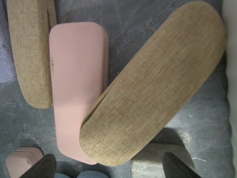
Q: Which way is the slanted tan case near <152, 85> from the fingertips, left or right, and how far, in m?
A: 0.033 m right
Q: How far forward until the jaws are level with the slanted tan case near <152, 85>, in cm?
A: Approx. 2.0 cm
